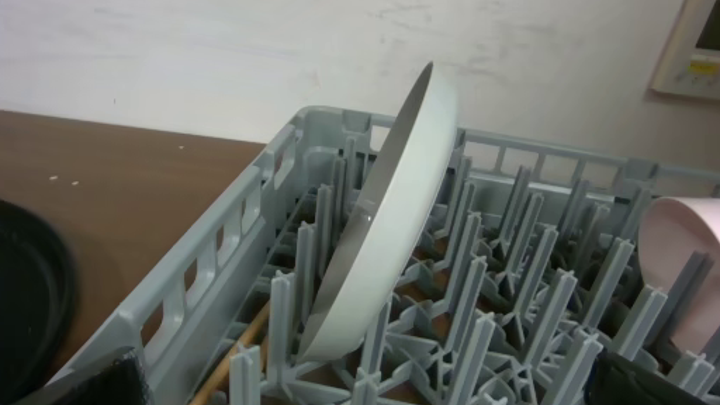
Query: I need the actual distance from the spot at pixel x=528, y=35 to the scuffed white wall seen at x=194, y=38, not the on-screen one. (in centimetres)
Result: 41.4 cm
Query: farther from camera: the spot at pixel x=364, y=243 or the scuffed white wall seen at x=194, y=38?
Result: the scuffed white wall seen at x=194, y=38
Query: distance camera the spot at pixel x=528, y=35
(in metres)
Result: 0.553 m
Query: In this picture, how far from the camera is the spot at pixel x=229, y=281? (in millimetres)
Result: 295 mm
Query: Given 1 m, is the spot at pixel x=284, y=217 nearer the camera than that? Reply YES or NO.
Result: YES
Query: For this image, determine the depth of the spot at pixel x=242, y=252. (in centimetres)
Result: 31.3 cm
